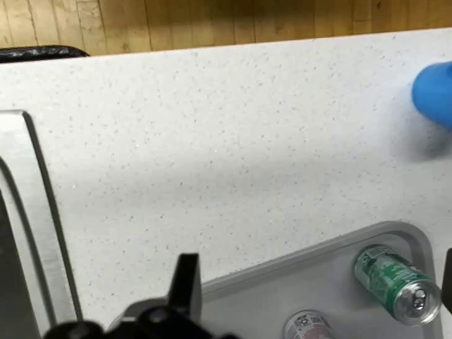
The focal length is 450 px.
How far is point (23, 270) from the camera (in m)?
0.490
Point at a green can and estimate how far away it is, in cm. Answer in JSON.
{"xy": [389, 278], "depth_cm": 47.7}
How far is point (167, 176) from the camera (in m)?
0.483
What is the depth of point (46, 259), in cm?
48.5
